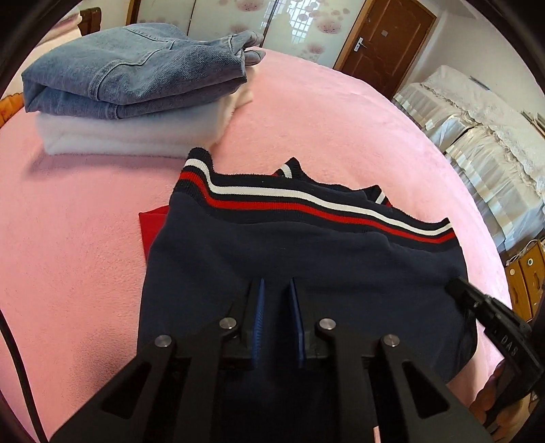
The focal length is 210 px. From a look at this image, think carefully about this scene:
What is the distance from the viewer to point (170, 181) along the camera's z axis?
16.0 centimetres

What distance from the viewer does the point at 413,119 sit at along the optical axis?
1192 mm

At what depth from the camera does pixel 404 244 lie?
0.17 metres

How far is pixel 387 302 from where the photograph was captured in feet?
0.43

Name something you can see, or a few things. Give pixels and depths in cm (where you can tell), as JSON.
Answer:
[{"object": "navy-blue knitted sweater", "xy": [290, 259], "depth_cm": 12.9}, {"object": "pink fleece bed cover", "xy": [85, 239]}, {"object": "striped cuff", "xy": [290, 169], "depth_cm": 17.6}]

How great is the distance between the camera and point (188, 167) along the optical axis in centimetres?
12.5

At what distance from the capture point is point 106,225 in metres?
0.12

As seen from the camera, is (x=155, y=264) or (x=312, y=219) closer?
(x=155, y=264)

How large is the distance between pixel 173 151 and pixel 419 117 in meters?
1.74

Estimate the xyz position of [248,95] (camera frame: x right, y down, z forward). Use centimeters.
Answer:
(-3.9, -22.4, 29.2)

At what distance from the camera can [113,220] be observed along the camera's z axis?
0.12m

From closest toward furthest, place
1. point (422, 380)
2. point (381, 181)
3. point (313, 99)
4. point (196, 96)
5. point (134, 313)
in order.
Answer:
point (422, 380), point (134, 313), point (196, 96), point (381, 181), point (313, 99)

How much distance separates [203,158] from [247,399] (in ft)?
0.48

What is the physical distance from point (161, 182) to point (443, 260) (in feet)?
0.93

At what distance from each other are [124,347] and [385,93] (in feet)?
10.60

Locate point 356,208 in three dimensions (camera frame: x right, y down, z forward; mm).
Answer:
(73, -20, 171)

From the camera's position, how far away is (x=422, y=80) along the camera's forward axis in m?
1.59

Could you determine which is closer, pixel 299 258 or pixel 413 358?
pixel 413 358
